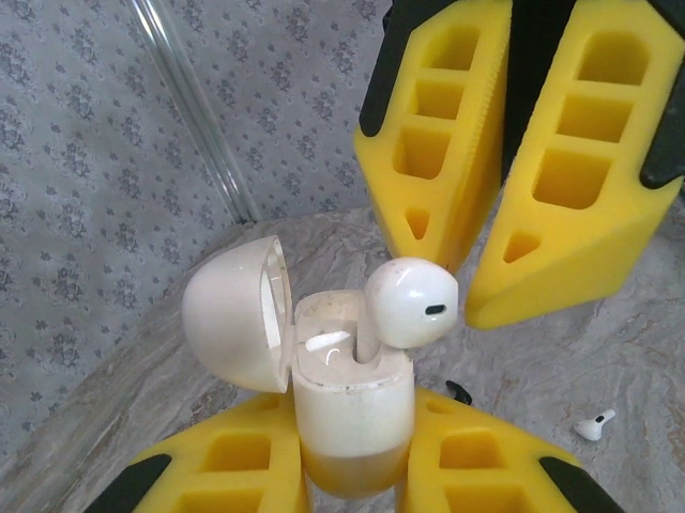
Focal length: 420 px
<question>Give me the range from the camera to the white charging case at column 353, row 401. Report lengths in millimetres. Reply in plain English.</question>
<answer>The range from the camera to the white charging case at column 353, row 401 is 61 mm.</answer>
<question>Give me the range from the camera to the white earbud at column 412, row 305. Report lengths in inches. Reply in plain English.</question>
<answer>The white earbud at column 412, row 305 is at a depth of 2.5 in.</answer>
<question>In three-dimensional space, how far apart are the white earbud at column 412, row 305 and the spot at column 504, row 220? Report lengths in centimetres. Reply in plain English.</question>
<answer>The real-world distance between the white earbud at column 412, row 305 and the spot at column 504, row 220 is approximately 2.5 cm.</answer>
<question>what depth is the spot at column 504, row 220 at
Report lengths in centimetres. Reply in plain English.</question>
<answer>Looking through the camera, the spot at column 504, row 220 is about 7.5 cm away.</answer>
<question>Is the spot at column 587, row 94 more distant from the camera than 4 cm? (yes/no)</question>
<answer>Yes</answer>
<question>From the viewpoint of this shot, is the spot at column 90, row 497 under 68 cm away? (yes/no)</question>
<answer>Yes</answer>
